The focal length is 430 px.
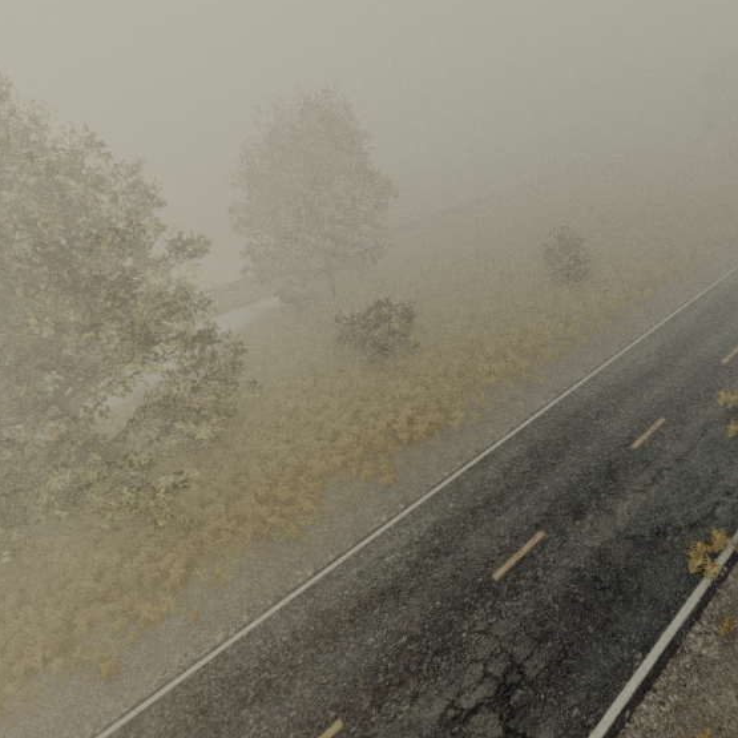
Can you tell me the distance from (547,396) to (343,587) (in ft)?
38.8

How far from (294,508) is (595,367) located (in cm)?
1510

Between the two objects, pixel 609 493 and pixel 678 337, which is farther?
pixel 678 337

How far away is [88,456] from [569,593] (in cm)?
1506

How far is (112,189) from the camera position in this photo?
13.5 meters

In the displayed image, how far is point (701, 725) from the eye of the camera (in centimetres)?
909

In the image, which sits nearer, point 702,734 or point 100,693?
point 702,734

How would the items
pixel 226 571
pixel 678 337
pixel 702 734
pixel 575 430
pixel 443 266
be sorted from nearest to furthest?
pixel 702 734, pixel 226 571, pixel 575 430, pixel 678 337, pixel 443 266

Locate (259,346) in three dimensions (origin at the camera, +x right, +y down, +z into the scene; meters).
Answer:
(-7.20, -1.55, 28.31)

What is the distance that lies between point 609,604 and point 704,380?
1156cm

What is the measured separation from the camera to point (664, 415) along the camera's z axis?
1633 centimetres

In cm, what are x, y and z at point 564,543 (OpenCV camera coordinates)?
(583, 517, 1274)

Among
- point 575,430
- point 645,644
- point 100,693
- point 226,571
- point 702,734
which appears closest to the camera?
point 702,734

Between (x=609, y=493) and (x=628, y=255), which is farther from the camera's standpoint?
(x=628, y=255)

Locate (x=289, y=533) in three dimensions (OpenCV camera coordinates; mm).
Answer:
(-2736, 5659, 14945)

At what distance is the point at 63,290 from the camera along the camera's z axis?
11501mm

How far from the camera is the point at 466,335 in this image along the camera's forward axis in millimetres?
24240

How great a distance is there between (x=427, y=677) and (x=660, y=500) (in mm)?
8890

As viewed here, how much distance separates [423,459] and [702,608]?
9214 mm

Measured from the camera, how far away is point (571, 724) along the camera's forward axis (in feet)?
30.7

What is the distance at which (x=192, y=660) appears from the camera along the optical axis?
480 inches

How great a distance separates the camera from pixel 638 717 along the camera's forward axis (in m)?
9.36

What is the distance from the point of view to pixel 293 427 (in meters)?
20.4
